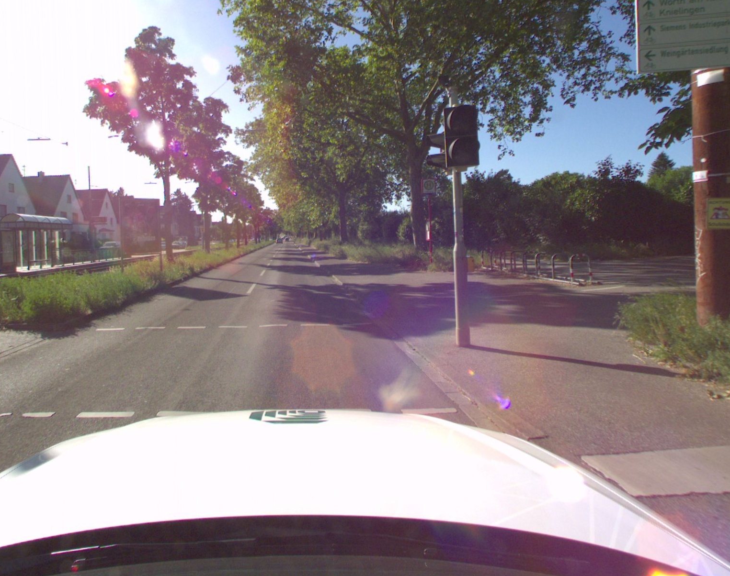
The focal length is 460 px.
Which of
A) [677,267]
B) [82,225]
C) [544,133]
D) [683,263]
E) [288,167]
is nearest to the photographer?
[677,267]

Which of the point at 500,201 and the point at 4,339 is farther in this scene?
the point at 500,201

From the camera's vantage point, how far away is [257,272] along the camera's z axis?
2029cm

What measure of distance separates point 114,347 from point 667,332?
21.5 feet

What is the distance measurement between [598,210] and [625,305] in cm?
1356

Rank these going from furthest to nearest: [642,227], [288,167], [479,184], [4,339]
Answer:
[288,167]
[479,184]
[642,227]
[4,339]

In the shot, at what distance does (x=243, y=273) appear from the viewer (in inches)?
762

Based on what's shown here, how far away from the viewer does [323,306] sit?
32.8 ft

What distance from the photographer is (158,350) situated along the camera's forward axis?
20.1ft

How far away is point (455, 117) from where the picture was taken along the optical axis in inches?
234

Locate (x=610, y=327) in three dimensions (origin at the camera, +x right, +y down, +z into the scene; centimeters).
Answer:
(322, 48, 714)

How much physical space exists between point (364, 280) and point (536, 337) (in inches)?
332

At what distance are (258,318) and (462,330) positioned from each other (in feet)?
11.8

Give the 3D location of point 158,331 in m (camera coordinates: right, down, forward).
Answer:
(-3.42, 0.72, 7.29)

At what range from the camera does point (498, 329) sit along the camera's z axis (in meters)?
7.33

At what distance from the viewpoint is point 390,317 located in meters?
8.72

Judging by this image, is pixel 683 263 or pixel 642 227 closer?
pixel 683 263

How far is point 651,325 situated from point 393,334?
10.3ft

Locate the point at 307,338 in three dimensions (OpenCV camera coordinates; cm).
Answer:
(-90, 73, 689)

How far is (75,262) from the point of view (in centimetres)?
2815

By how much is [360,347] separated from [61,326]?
5.20 metres

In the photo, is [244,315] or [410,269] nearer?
[244,315]

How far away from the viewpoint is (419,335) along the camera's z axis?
7.12m
